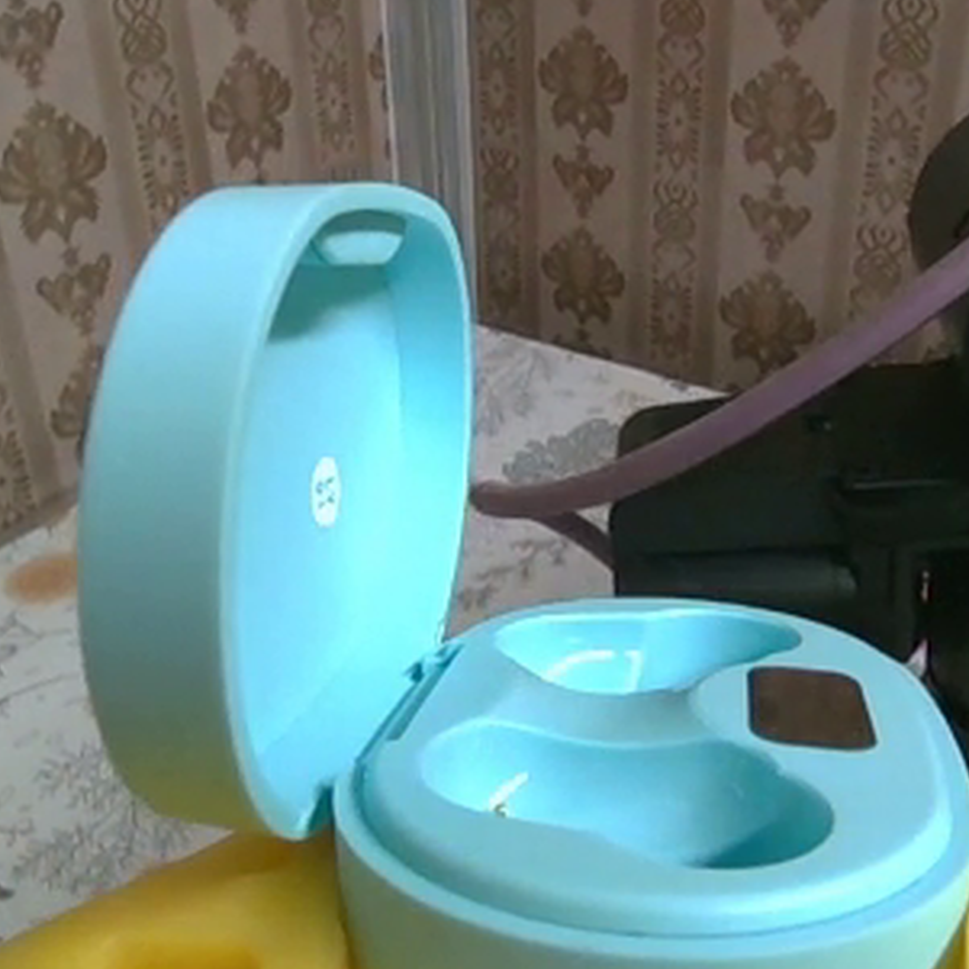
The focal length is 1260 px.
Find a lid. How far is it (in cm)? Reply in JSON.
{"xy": [284, 391], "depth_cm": 8.6}
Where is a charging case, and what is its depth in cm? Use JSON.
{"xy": [677, 832], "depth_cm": 7.8}
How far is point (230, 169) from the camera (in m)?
0.752
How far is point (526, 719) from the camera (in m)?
0.084
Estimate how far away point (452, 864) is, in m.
0.065
